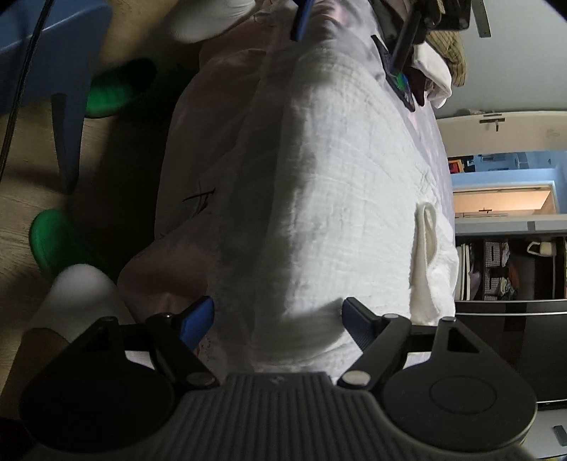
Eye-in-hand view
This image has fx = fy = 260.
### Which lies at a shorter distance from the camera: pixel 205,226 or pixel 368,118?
pixel 368,118

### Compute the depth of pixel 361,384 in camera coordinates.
5.3 centimeters

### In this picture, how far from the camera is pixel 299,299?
14.4 centimeters

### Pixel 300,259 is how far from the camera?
15.1 centimeters

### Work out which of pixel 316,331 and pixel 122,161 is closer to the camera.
pixel 316,331

